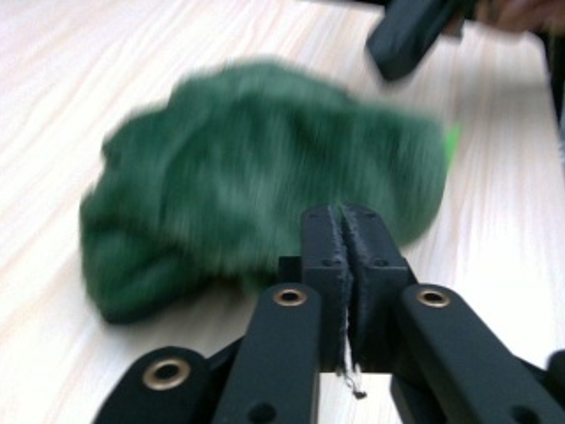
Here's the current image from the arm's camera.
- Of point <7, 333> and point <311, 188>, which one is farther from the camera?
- Point <7, 333>
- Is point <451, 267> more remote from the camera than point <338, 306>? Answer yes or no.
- Yes
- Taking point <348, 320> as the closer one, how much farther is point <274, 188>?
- Approximately 7.1 centimeters
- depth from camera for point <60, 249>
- Approximately 20.7 centimeters
